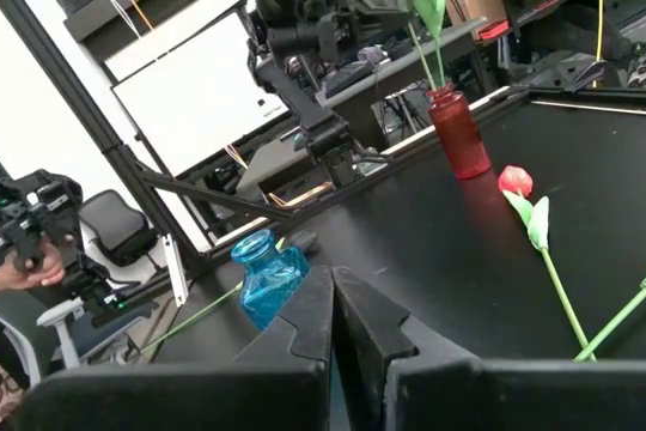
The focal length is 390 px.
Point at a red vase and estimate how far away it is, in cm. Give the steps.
Pixel: (457, 132)
Endpoints: (440, 88), (474, 175)
Size in pixels = √((474 - 440)² + (175 - 88)²) = 93 px
Real size ≈ 13.3 cm
Distance from the camera = focal length × real size / size in pixels = 390 × 13.3 / 93 = 55.8 cm
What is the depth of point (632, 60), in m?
2.520
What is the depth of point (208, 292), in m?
0.693
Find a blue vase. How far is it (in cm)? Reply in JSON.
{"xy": [276, 269], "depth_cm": 38.0}
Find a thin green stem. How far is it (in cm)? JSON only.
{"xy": [644, 293], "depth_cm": 25.6}
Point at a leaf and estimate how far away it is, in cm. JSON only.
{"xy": [540, 214], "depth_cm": 38.4}
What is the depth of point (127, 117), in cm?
306.8
